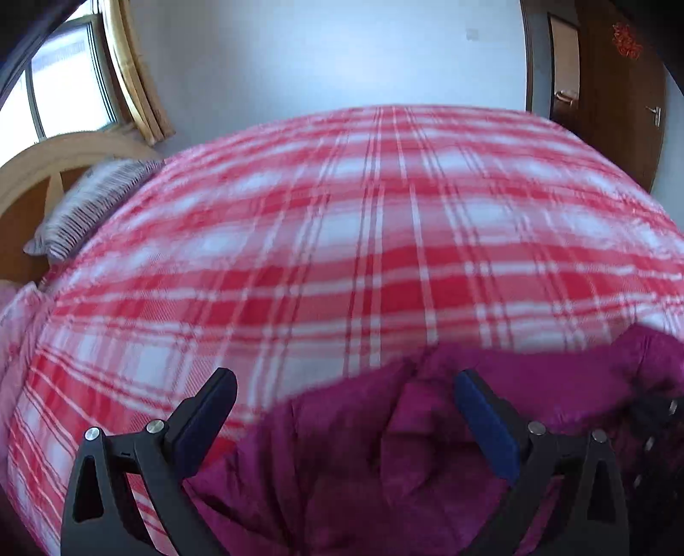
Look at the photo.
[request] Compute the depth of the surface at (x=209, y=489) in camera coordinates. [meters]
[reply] 0.112
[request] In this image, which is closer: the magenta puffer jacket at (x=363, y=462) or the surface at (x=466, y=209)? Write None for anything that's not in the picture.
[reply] magenta puffer jacket at (x=363, y=462)
